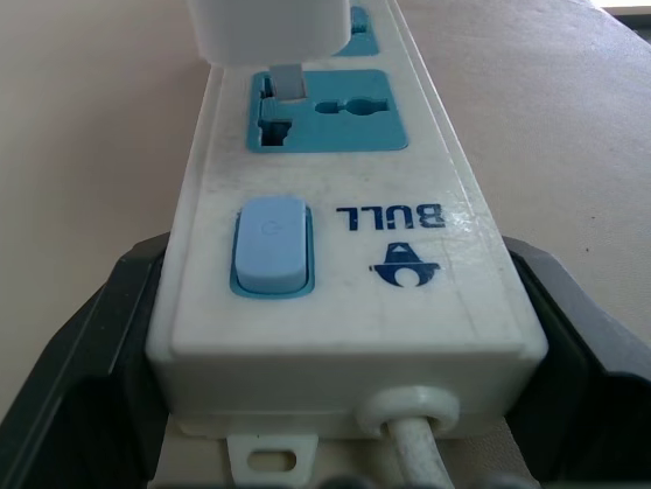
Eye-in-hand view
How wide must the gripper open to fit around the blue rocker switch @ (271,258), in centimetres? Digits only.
1.1
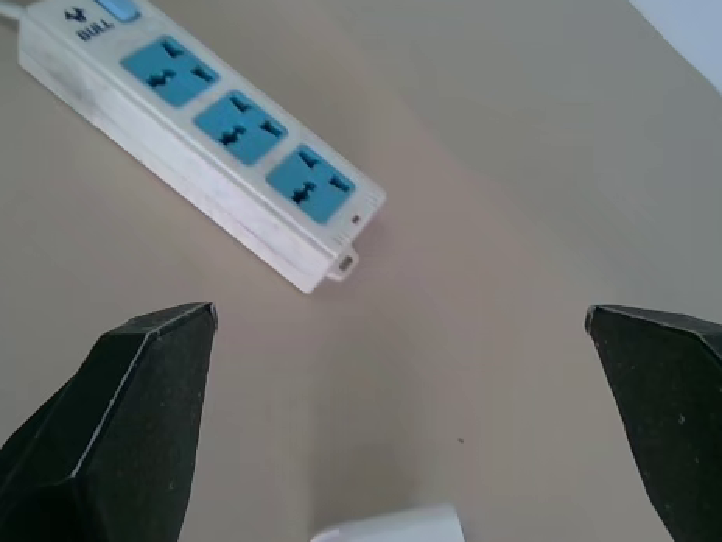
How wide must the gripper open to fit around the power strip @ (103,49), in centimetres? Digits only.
6.2
